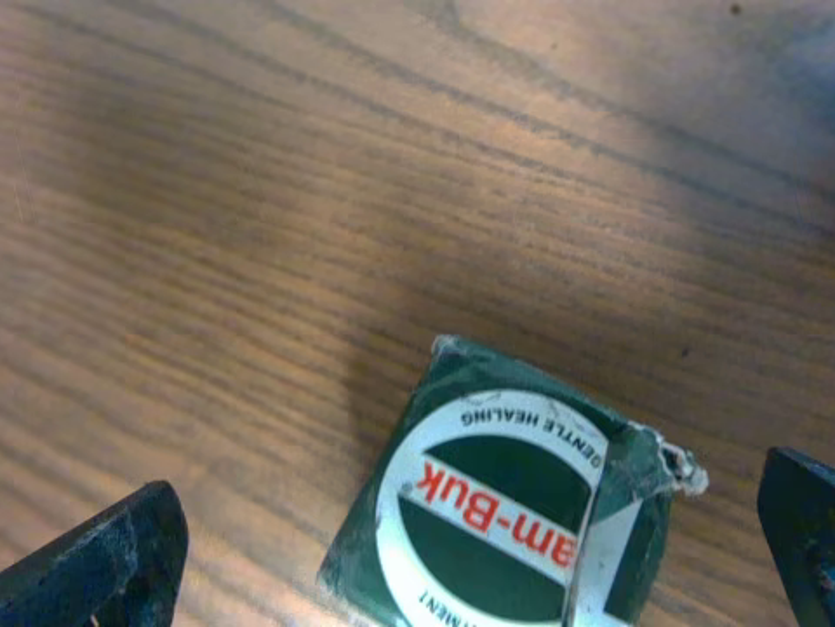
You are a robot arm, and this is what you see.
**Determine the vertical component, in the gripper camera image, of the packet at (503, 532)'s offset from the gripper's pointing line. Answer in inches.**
Down: 0.7 in

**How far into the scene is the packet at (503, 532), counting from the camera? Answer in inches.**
4.5 in

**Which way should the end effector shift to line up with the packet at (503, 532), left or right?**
Right

